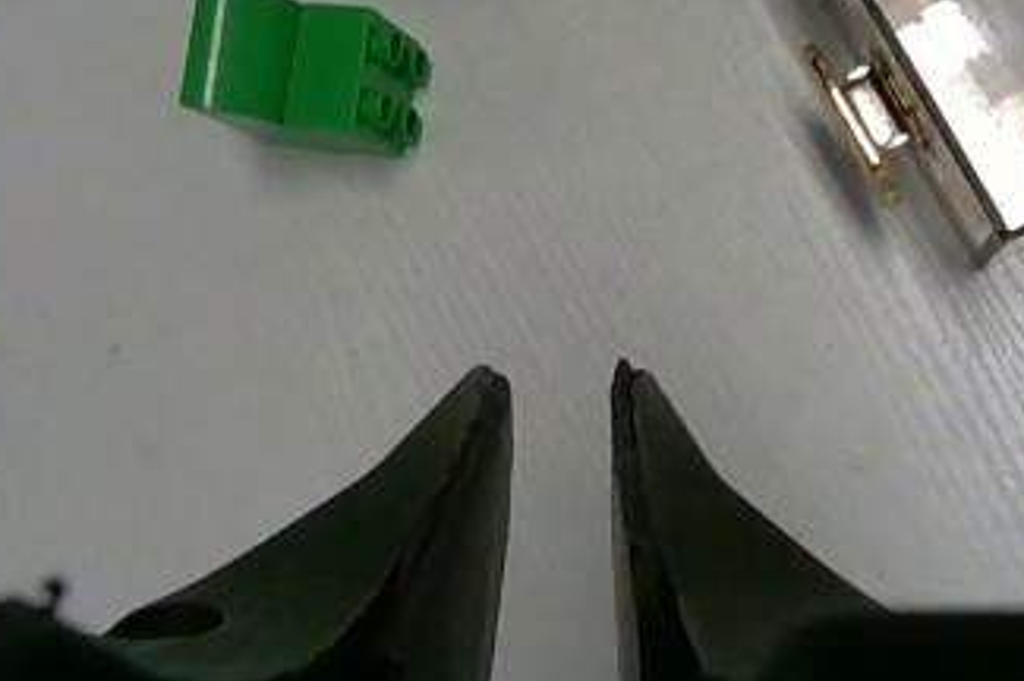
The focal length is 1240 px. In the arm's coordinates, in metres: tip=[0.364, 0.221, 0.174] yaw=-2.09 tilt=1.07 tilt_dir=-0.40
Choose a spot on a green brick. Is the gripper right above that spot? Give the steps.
Green brick: at (304, 70)
Spot straight below the gripper: (719, 435)
Offset right in the picture ≈ -0.098 m
Offset up in the picture ≈ 0.087 m
Picture right, in the arm's axes = (cos(yaw), sin(yaw)) = (cos(-2.09), sin(-2.09)) = (-0.496, -0.868)
Picture up, in the arm's axes = (-sin(yaw), cos(yaw)) = (0.868, -0.496)
Move = offset right × picture right + offset up × picture up = -0.098 × (-0.496, -0.868) + 0.087 × (0.868, -0.496) = (0.124, 0.042) m
Goal = tip + move = (0.364, 0.221) + (0.124, 0.042) = (0.488, 0.263) m
Length of the move = √(0.124² + 0.042²) = 0.131 m
Lined up (within 0.02 m)? 0.131 ≥ 0.02, so no
